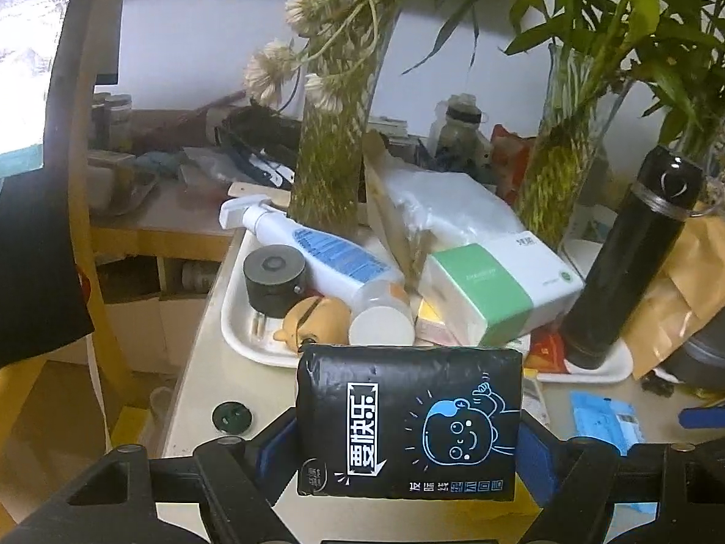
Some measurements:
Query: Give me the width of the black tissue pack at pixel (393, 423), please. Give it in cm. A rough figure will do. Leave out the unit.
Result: 4
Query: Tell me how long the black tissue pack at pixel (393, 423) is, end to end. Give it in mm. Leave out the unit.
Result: 64
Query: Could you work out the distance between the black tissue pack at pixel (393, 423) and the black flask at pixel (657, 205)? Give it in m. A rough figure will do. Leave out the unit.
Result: 0.34
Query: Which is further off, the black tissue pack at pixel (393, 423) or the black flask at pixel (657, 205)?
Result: black flask
